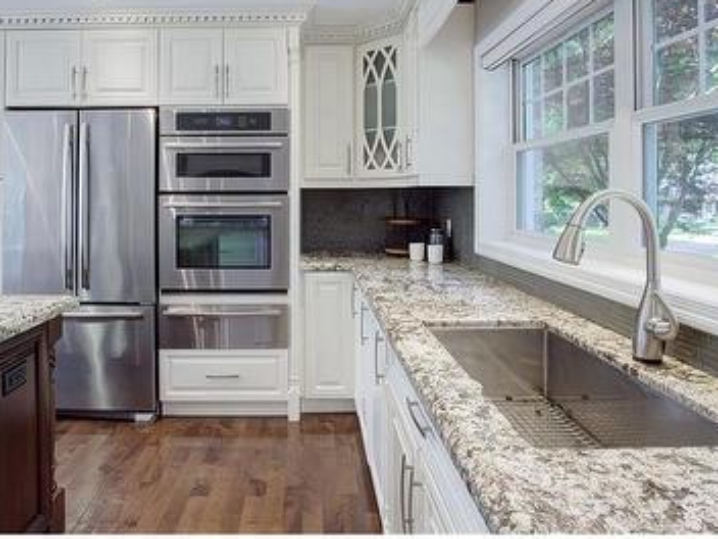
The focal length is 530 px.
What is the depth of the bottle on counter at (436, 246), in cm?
320.8
